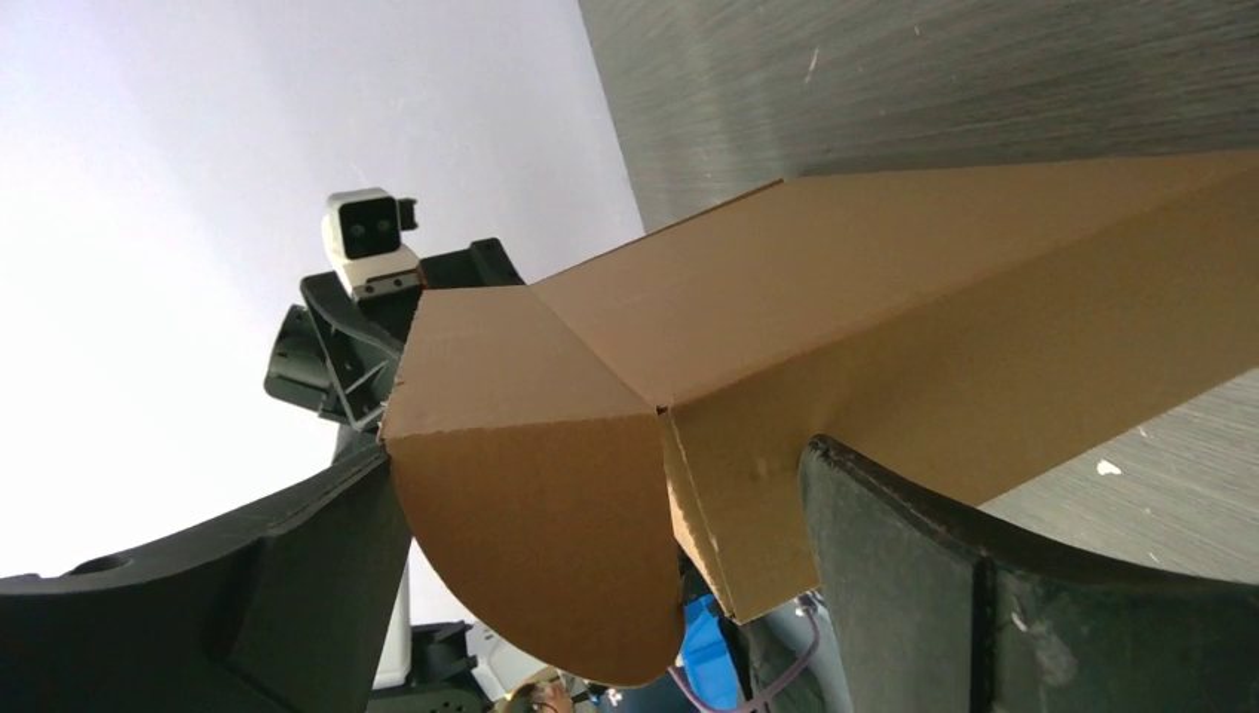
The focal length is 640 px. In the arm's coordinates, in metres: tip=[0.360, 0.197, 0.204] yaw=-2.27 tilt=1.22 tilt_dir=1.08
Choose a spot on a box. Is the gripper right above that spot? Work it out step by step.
Box: at (959, 318)
Spot straight below the gripper: (1240, 218)
Gap right in the image ≈ 0.005 m (measured parallel to the ground, though from here the point appears left of the landing spot)
Gap up in the image ≈ 0.012 m (measured parallel to the ground, though from here the point appears below the landing spot)
Image right, in the arm's axes = (cos(yaw), sin(yaw)) = (cos(-2.27), sin(-2.27)) = (-0.644, -0.765)
Image up, in the arm's axes = (-sin(yaw), cos(yaw)) = (0.765, -0.644)
Move = gap right · image right + gap up · image up = 0.005 · (-0.644, -0.765) + 0.012 · (0.765, -0.644) = (0.006, -0.012) m
Goal = tip + move = (0.360, 0.197) + (0.006, -0.012) = (0.366, 0.185) m
Length of the move = √(0.006² + (-0.012)²) = 0.013 m
Lined up (within 0.02 m)? 0.013 < 0.02, so yes
